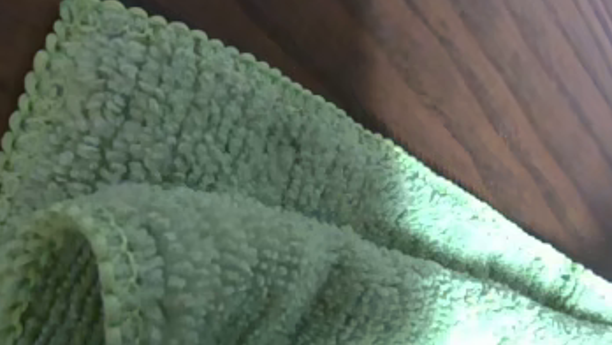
camera range to the point at 410,74 ... 120 millimeters
farther from camera (the point at 561,278 vs the point at 231,277) ... the point at 561,278
estimated depth of the point at 222,242 ... 77 millimeters
the point at 507,25 camera depth ... 142 millimeters
the point at 9,314 depth estimate ... 63 millimeters
depth of the point at 148,256 ... 68 millimeters
3D dist the point at 222,242 to the point at 507,25 ... 98 millimeters
